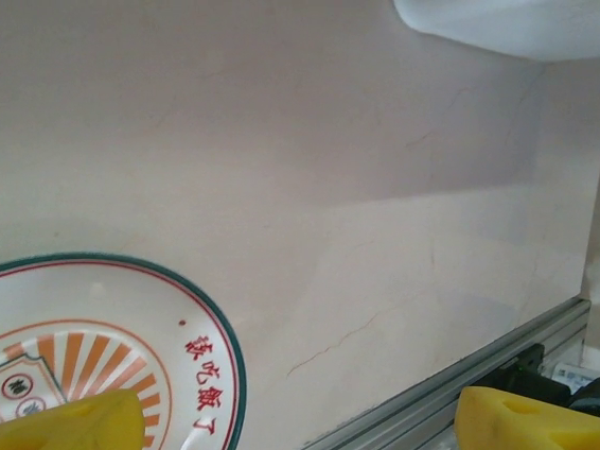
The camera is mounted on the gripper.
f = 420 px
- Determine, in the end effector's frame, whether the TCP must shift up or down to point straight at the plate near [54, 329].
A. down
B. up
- A
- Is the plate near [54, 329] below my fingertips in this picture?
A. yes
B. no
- B
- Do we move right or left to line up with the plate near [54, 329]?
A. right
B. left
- B
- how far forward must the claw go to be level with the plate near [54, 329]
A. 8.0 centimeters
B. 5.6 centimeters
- A
